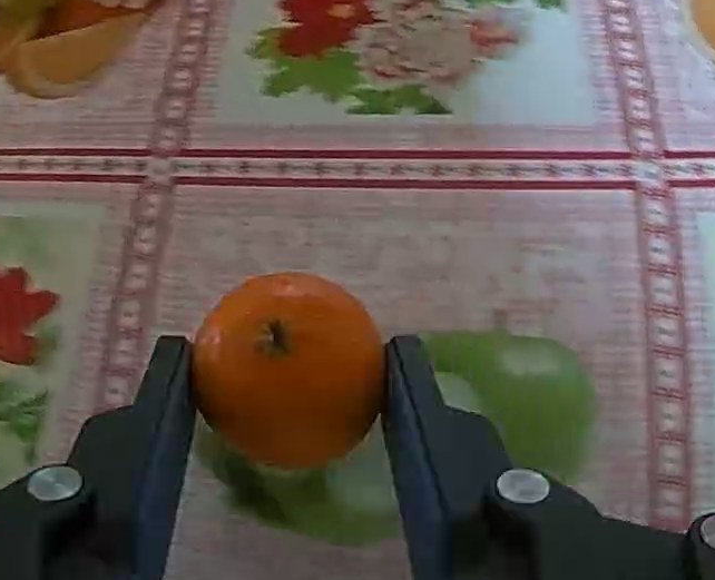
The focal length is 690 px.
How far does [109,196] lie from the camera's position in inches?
6.50

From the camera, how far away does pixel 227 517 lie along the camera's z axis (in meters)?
0.137

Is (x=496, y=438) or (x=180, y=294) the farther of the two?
(x=180, y=294)

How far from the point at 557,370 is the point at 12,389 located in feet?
0.409

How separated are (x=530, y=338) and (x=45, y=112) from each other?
5.63 inches

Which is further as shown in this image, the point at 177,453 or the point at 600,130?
the point at 600,130

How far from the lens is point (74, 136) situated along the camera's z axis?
0.172m

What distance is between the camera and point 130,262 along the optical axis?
15.9 centimetres

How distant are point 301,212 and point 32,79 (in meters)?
0.096

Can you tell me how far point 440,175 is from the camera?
16.0cm

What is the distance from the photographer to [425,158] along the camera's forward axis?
0.162 meters

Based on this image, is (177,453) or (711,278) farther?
(711,278)

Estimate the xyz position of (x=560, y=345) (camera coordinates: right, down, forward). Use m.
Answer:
(0.044, 0.013, 0.144)

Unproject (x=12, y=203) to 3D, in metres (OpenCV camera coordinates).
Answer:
(-0.092, -0.021, 0.166)

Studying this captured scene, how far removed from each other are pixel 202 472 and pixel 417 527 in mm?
69

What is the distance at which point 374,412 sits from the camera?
0.114 m

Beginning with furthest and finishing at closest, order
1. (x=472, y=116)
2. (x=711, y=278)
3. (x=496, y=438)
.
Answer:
(x=472, y=116), (x=711, y=278), (x=496, y=438)

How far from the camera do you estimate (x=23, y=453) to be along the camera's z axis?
0.143 m

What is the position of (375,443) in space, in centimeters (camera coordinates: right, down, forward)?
(0.4, 3.2, 14.0)

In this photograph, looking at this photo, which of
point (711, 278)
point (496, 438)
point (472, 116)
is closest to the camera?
point (496, 438)

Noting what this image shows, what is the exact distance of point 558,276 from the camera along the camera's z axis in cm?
15.0

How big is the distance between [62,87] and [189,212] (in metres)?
0.061

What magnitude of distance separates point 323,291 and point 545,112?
85 millimetres
